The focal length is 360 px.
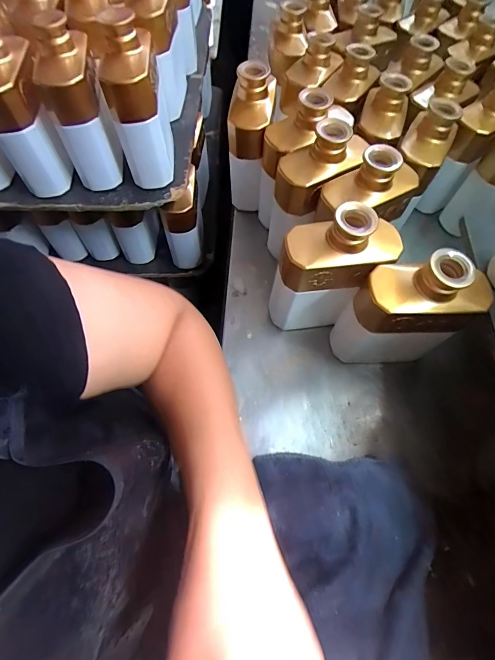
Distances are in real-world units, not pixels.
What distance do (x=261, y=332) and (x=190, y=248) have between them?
0.230 metres

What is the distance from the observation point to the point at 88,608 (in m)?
0.198

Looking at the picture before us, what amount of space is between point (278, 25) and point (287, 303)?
1.223 ft

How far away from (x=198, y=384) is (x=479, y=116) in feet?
1.591

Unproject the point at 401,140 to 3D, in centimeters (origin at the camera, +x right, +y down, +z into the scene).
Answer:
(17.6, -21.7, 40.8)

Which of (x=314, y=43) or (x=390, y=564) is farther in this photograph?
(x=314, y=43)

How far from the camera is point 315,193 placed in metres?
0.384

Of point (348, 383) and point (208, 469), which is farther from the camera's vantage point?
point (348, 383)

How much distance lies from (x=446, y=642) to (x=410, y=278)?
28.4 cm

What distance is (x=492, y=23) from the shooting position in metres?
0.465

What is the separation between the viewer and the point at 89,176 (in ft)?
1.520

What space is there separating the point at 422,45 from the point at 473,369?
1.332ft

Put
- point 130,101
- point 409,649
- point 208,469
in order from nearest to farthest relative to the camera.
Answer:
1. point 208,469
2. point 409,649
3. point 130,101

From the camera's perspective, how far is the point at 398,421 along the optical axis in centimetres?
40.6

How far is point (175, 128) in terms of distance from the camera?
0.528m

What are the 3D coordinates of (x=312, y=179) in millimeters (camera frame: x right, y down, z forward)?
(69, -159, 378)

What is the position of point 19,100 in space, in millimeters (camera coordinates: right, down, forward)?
(-234, -236, 367)

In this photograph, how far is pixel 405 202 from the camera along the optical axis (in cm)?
38.7

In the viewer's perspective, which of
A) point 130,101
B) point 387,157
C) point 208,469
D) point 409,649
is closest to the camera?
point 208,469

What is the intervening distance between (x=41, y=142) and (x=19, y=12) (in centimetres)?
15.0

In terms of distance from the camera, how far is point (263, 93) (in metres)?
0.409

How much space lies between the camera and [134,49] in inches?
13.82

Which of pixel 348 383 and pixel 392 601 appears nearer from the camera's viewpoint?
pixel 392 601
